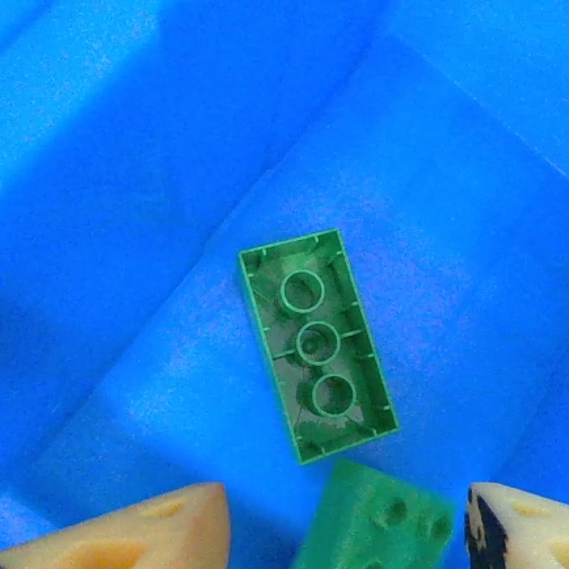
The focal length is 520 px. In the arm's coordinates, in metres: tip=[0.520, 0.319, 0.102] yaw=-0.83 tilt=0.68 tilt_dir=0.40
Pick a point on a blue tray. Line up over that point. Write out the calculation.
Blue tray: pixel (515, 131)
Going straight down, the gripper lands at: (284, 466)
Offset right in the image ≈ 0.087 m
Offset up in the image ≈ 0.121 m
Image right, in the arm's axes = (cos(yaw), sin(yaw)) = (cos(-0.83), sin(-0.83)) = (0.675, -0.738)
Image up, in the arm's axes = (-sin(yaw), cos(yaw)) = (0.738, 0.675)
Move = offset right × image right + offset up × image up = 0.087 × (0.675, -0.738) + 0.121 × (0.738, 0.675) = (0.148, 0.017) m
New position = tip + move = (0.520, 0.319) + (0.148, 0.017) = (0.668, 0.336) m
Length of the move = √(0.148² + 0.017²) = 0.149 m
Lined up already (within 0.02 m)? 0.149 ≥ 0.02, so no
